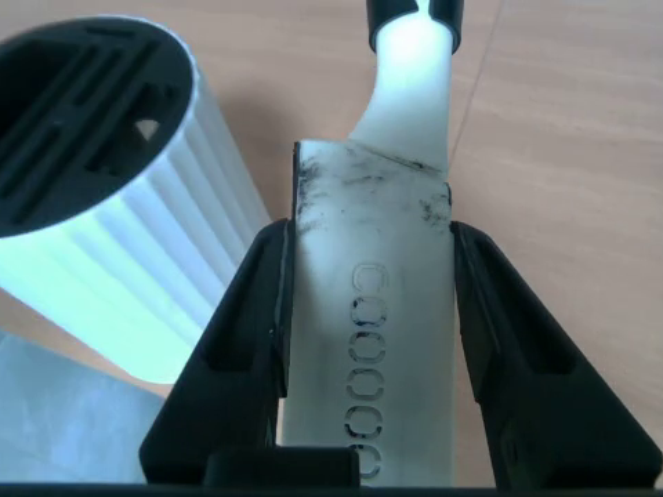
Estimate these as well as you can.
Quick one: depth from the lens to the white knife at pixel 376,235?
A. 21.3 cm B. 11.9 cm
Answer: B
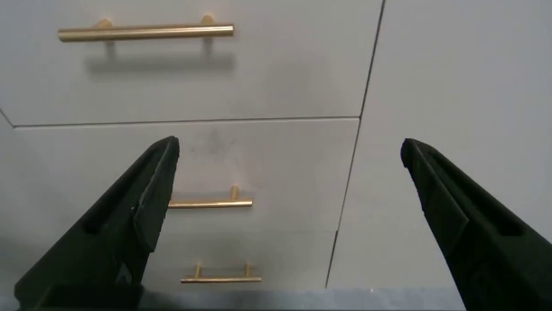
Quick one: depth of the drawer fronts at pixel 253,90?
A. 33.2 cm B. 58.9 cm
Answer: A
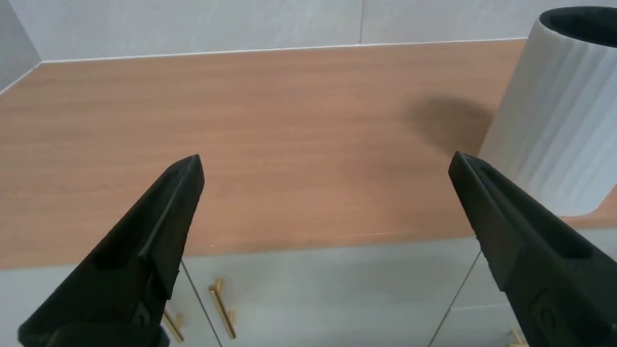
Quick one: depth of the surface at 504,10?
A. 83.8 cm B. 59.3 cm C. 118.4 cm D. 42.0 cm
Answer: A
